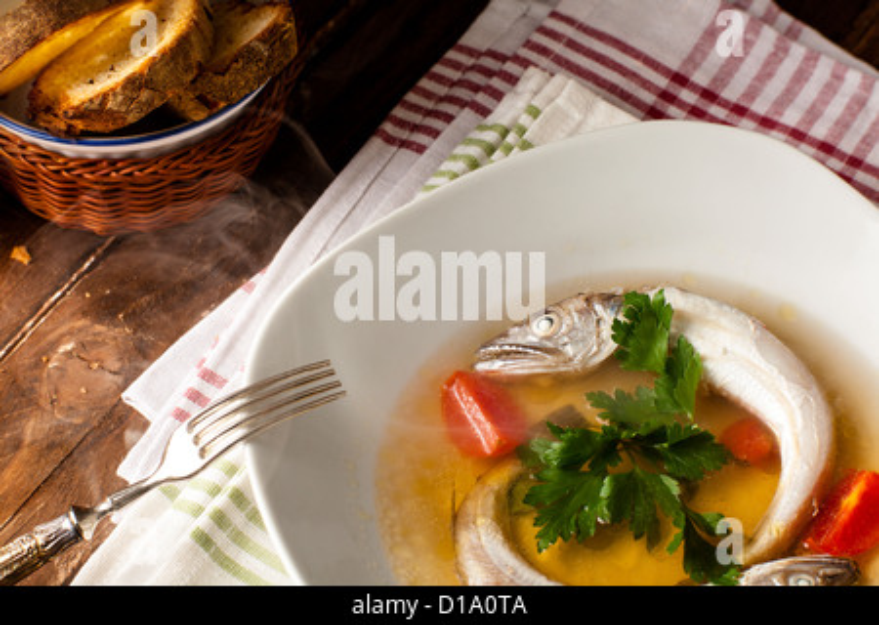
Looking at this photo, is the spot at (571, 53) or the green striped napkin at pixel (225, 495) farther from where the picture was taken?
the spot at (571, 53)
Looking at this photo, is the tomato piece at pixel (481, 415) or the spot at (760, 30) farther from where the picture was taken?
the spot at (760, 30)
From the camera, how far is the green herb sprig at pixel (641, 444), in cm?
~56.4 cm
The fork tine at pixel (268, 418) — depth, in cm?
~55.3 cm
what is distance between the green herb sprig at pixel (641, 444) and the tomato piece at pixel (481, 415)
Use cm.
~5.6 cm
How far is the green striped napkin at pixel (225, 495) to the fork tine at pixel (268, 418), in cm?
~4.3 cm
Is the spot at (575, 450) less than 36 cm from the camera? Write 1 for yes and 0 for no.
0
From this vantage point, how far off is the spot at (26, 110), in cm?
~60.3 cm
